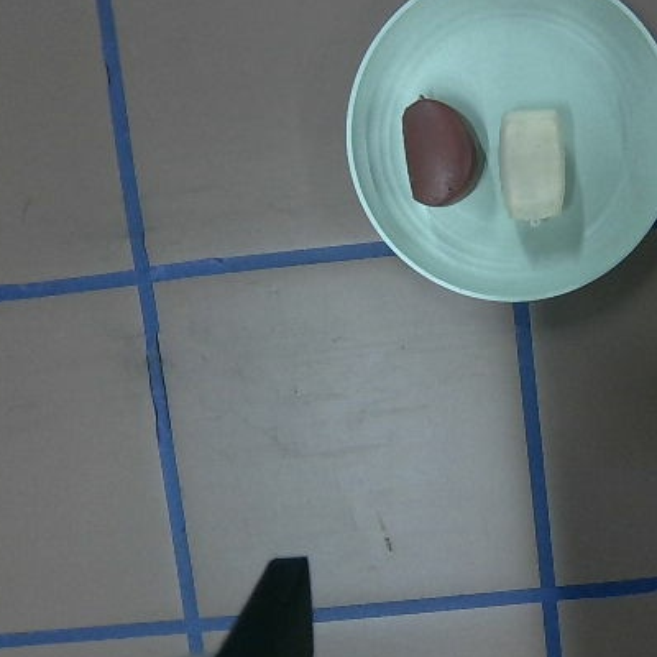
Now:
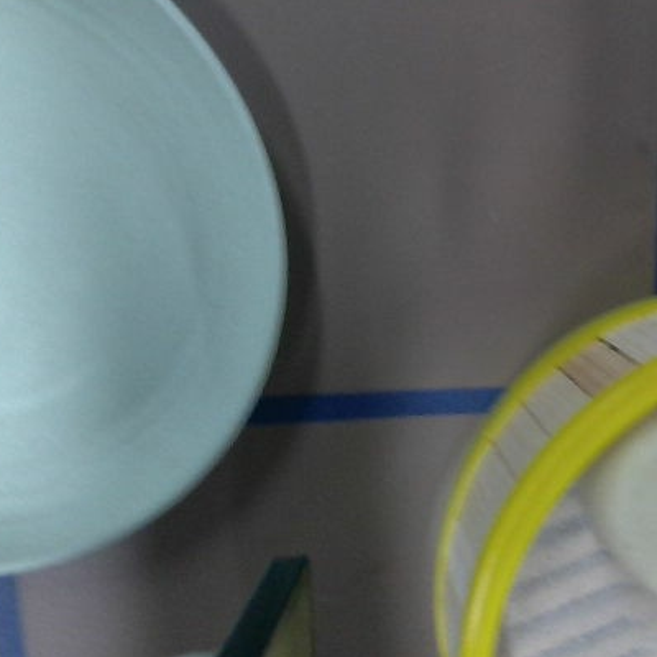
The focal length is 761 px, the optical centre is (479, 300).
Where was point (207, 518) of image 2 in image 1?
[629, 284]
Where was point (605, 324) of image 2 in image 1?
out of view
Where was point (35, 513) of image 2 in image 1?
[548, 277]
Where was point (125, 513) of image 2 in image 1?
[597, 270]
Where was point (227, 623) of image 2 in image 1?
[643, 347]
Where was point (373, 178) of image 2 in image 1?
out of view
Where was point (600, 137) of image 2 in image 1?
out of view
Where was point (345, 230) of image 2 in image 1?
out of view
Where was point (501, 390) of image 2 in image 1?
out of view
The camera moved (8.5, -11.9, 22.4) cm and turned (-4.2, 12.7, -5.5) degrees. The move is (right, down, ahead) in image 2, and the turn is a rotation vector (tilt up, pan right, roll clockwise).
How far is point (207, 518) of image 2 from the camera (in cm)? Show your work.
Match in image 1: (629, 284)
Lens distortion: small
Without the rotation = (629, 284) rotated by (4.2, -12.7, 5.5) degrees = (462, 235)
Parallax in y = 235 - 518 = -283 px
Pixels from centre = 235 - 300 = -65 px
Depth = (focal length · move down - pixels from centre · move ahead) / parallax = (761 · (-11.9) - (-65) · 22.4) / (-283) = (-9055.9 - (-1456)) / (-283) = -7599.9 / (-283) = 26.9 cm
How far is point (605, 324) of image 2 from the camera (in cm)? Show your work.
Match in image 1: out of view, so can't triangulate
Depth by eye ≈ 27.4 cm
